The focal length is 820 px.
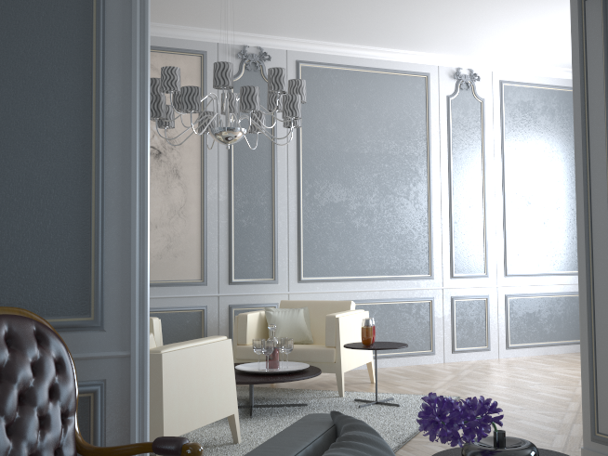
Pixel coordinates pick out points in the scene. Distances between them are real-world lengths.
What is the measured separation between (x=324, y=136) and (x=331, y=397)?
7.61 ft

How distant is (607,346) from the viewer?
11.6 ft

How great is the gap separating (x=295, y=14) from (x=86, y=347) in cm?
406

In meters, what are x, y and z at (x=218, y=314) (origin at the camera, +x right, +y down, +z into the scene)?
(-0.67, 0.67, 6.49)

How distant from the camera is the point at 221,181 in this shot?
6532 millimetres

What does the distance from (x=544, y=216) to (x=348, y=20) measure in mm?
2883

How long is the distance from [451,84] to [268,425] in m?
3.96

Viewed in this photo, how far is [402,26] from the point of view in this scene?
20.9ft

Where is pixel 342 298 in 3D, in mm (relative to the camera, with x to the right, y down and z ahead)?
(324, 590, 6901)

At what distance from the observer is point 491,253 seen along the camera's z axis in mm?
7501

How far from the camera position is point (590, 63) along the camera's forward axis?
11.9ft

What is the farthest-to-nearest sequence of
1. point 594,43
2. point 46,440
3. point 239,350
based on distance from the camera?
point 239,350
point 594,43
point 46,440

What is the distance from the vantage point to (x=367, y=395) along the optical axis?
5.59 meters

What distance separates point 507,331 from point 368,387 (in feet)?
6.86

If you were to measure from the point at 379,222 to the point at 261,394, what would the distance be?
2.02 meters

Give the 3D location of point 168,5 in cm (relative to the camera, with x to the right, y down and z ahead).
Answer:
(-96, -158, 584)

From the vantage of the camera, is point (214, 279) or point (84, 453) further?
point (214, 279)

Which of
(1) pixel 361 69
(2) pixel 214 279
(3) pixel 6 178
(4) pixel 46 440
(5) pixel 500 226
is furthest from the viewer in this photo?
(5) pixel 500 226

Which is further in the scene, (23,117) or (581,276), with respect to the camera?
(581,276)

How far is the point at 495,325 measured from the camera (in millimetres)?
7489

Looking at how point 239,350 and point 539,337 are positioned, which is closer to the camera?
point 239,350

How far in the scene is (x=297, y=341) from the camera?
19.8 ft

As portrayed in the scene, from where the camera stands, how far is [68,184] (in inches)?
100
